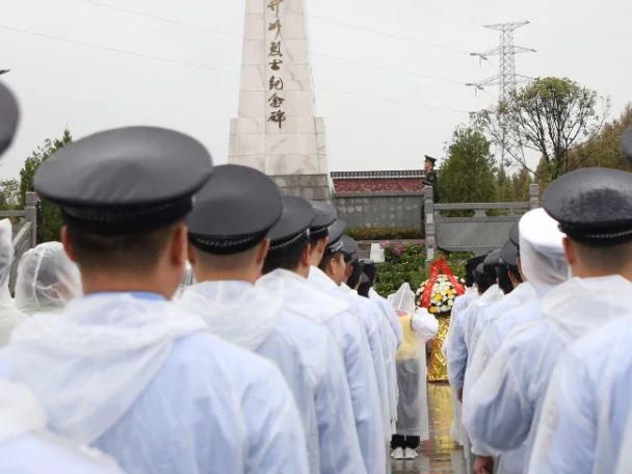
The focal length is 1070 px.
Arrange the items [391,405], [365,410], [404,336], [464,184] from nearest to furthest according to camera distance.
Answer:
1. [365,410]
2. [391,405]
3. [404,336]
4. [464,184]

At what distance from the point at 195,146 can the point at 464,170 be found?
135 ft

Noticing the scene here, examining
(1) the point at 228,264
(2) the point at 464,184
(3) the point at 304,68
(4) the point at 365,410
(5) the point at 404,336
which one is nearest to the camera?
(1) the point at 228,264

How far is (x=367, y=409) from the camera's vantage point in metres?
5.01

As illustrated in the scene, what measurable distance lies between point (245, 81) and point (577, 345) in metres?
22.5

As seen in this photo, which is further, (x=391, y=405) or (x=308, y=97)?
(x=308, y=97)

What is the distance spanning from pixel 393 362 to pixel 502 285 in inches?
60.7

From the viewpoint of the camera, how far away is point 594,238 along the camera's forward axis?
3385 millimetres

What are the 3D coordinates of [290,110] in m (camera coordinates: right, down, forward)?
(-0.58, -2.91, 24.60)

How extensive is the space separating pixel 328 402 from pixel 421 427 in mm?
6354

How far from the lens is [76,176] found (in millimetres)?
2424

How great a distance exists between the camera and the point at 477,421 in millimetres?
3878

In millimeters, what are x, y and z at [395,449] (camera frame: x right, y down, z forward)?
(762, 2014, 10257)

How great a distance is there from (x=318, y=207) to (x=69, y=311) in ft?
12.0

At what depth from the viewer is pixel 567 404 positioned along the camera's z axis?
2.56 m

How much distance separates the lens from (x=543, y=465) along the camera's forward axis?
2607 millimetres

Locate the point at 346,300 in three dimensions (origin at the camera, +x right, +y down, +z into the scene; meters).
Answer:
(0.15, 0.30, 5.10)

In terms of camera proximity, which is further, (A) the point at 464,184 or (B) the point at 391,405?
(A) the point at 464,184

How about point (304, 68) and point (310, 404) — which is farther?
point (304, 68)

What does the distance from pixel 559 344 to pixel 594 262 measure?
0.34 metres

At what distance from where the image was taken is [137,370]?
2399 millimetres

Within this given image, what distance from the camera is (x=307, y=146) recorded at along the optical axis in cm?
2469

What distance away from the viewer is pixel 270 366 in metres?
2.56
